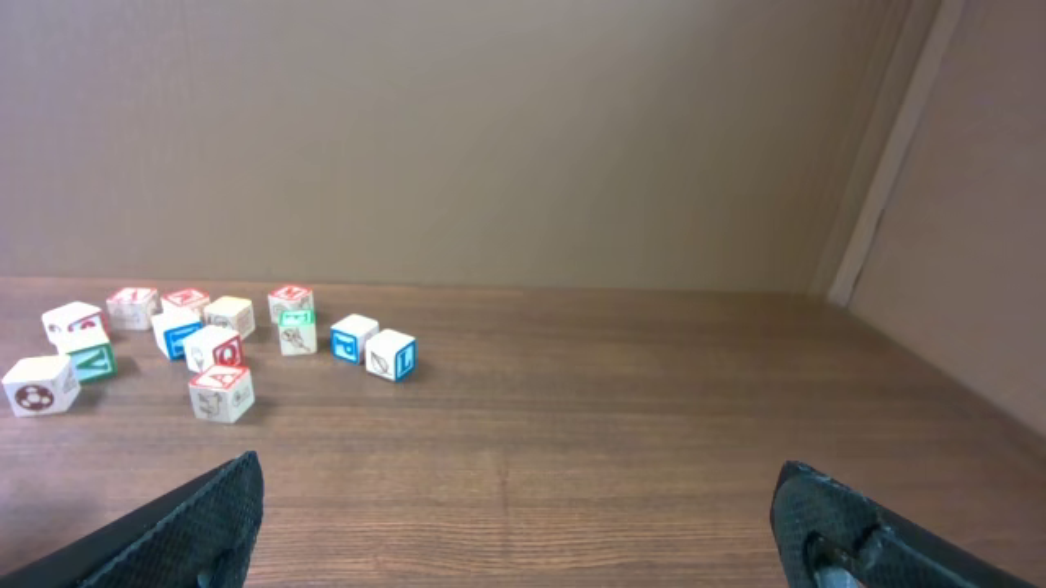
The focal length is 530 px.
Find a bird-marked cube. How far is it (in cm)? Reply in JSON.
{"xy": [353, 329], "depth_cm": 46.8}
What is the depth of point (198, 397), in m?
0.377
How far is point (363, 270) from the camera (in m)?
0.613
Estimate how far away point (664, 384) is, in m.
0.482
